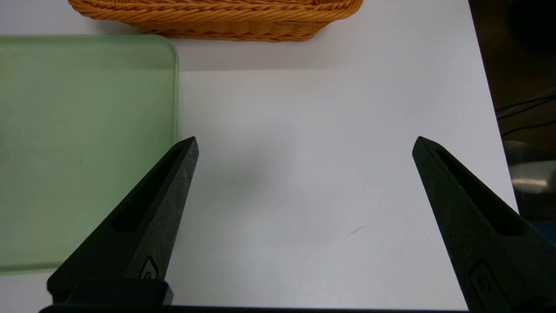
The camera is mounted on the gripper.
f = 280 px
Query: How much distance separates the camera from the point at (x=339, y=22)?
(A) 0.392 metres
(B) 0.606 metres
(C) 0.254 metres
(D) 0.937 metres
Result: (A) 0.392 metres
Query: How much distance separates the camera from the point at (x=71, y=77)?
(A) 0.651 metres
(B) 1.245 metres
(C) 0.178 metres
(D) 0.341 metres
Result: (D) 0.341 metres
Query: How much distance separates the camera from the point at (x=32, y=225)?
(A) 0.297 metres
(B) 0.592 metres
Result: (A) 0.297 metres
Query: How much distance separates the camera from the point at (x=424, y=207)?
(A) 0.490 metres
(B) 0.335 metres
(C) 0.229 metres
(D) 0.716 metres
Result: (B) 0.335 metres
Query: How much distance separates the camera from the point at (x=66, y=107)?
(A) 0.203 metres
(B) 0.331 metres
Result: (B) 0.331 metres
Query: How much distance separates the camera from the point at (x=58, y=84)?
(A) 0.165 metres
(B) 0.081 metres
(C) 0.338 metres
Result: (C) 0.338 metres
